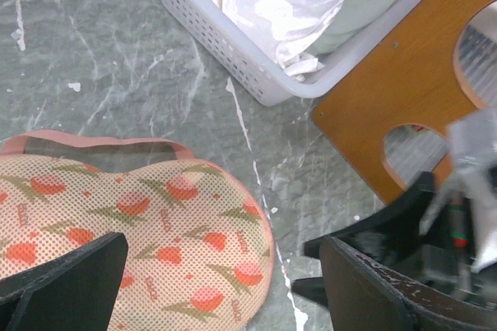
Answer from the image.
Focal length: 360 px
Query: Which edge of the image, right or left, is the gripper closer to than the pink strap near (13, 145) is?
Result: right
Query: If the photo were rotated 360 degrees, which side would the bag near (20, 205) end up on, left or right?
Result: left
